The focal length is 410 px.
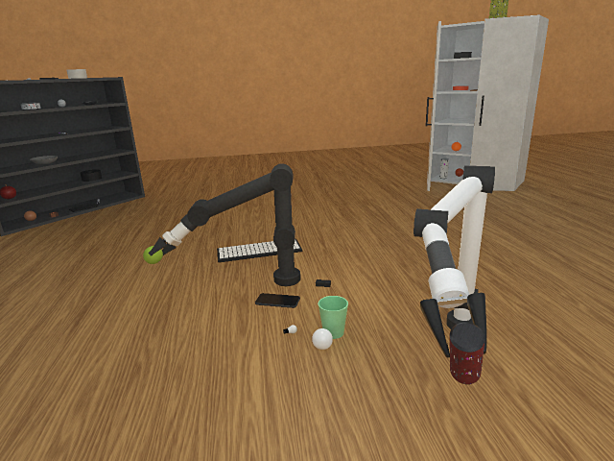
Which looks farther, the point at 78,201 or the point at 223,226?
the point at 78,201

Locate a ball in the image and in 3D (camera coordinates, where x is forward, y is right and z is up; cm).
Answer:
[322,339], at (109.9, 4.3, -29.3)

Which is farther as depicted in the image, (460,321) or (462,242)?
(460,321)

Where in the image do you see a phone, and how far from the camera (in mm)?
[277,300], 1372 mm

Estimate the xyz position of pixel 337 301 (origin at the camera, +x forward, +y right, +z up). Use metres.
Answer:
(1.203, 0.089, -0.208)

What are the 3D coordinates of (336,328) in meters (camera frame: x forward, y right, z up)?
(1.156, 0.083, -0.278)

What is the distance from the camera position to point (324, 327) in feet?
3.836

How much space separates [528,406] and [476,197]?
1.594 ft

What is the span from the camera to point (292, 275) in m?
1.481

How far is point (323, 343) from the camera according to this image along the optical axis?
1.099 metres

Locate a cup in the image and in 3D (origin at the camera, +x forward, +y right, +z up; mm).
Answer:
(333, 318), at (1137, 73, -244)

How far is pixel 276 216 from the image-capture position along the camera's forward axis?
1410mm

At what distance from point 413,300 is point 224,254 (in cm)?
80.9

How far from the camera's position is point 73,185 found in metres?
2.384

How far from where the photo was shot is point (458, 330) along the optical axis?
66.5 centimetres

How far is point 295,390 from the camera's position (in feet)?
3.237

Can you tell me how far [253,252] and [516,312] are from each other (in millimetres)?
1009

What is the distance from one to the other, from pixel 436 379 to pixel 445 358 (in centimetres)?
9.0

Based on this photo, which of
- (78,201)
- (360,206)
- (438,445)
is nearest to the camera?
(438,445)

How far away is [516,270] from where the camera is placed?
1522 millimetres

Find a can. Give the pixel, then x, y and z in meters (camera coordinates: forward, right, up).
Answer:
[466,352], at (0.645, 0.252, -0.193)
